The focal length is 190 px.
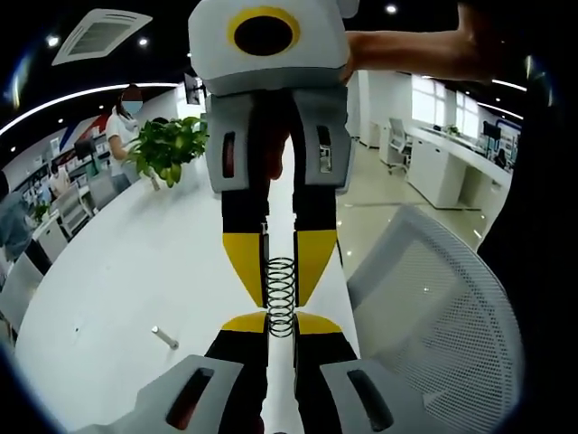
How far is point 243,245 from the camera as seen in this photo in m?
0.10

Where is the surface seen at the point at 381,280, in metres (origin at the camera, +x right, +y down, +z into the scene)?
(0.149, 0.084, 0.256)

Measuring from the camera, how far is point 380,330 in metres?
0.23

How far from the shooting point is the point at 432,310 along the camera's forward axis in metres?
0.17

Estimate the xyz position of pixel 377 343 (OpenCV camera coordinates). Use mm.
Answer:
(138, 173, 218)

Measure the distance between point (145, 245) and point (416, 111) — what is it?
238.70 inches

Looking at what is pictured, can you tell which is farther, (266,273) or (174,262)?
(174,262)

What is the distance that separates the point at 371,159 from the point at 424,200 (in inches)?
70.34

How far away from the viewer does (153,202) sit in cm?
67.0

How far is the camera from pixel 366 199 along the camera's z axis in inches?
84.20

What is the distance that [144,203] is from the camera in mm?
681

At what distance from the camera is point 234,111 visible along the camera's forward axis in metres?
0.09

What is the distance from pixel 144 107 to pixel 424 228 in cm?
718.8

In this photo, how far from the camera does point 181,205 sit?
2.002 ft

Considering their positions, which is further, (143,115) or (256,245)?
(143,115)

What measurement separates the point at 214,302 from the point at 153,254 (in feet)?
0.81

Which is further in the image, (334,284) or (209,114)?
(334,284)
